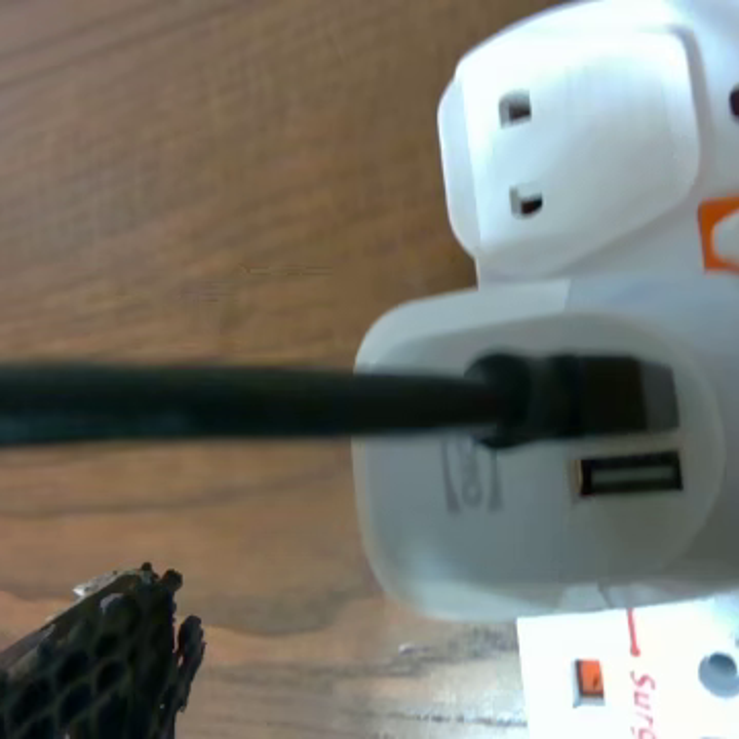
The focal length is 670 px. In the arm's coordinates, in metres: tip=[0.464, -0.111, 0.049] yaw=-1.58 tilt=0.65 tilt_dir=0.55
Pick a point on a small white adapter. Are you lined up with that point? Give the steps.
Small white adapter: at (579, 524)
Spot straight below the gripper: (465, 605)
Gap right in the image ≈ 0.018 m
Gap up in the image ≈ 0.013 m
Image right, in the arm's axes = (cos(yaw), sin(yaw)) = (cos(-1.58), sin(-1.58)) = (-0.009, -1.000)
Image up, in the arm's axes = (-sin(yaw), cos(yaw)) = (1.000, -0.009)
Move = gap right × image right + gap up × image up = 0.018 × (-0.009, -1.000) + 0.013 × (1.000, -0.009) = (0.013, -0.018) m
Target = tip + move = (0.464, -0.111) + (0.013, -0.018) = (0.477, -0.129) m
Distance to move = √(0.013² + (-0.018)²) = 0.022 m
Lined up (within 0.02 m)? 0.022 ≥ 0.02, so no
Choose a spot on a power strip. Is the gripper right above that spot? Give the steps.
Power strip: at (635, 132)
Spot straight below the gripper: (465, 605)
Gap right in the image ≈ 0.023 m
Gap up in the image ≈ 0.080 m
Image right, in the arm's axes = (cos(yaw), sin(yaw)) = (cos(-1.58), sin(-1.58)) = (-0.009, -1.000)
Image up, in the arm's axes = (-sin(yaw), cos(yaw)) = (1.000, -0.009)
Move = gap right × image right + gap up × image up = 0.023 × (-0.009, -1.000) + 0.080 × (1.000, -0.009) = (0.080, -0.024) m
Target = tip + move = (0.464, -0.111) + (0.080, -0.024) = (0.544, -0.135) m
Distance to move = √(0.080² + (-0.024)²) = 0.084 m
Lined up (within 0.02 m)? 0.084 ≥ 0.02, so no
